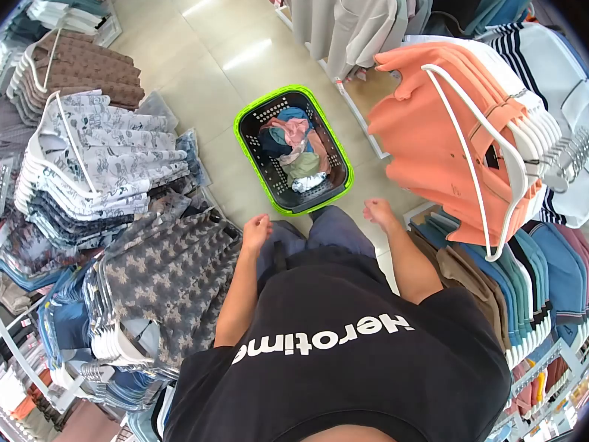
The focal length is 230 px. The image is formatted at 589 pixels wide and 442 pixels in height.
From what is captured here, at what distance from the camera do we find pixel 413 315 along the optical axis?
26.4cm

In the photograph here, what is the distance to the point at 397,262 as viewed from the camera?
48.3 centimetres

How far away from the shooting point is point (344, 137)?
1403 millimetres

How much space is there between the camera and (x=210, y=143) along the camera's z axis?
4.563ft

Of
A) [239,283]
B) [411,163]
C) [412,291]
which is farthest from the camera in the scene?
[411,163]

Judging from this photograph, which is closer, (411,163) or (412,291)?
(412,291)

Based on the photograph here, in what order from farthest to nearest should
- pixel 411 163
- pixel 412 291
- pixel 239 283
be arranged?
pixel 411 163 → pixel 239 283 → pixel 412 291

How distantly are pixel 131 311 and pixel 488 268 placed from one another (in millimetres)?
909

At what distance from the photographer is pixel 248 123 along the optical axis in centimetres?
94.8

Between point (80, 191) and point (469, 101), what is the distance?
842 mm

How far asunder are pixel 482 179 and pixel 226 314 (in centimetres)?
59.8

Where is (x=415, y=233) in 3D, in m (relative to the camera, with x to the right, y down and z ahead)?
(0.571, 0.053, 0.965)

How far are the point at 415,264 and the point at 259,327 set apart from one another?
1.143ft

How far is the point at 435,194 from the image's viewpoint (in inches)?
24.78

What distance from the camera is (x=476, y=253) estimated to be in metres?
0.493

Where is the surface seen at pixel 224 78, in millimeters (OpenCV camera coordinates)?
(-448, -961, 1263)

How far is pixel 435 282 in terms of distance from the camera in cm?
39.2

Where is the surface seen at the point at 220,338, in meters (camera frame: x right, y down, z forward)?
(-0.139, 0.224, 0.378)

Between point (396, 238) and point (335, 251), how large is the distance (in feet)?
0.522

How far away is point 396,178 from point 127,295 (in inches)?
41.31

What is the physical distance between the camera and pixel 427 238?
86.9 cm

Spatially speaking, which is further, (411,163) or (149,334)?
(411,163)
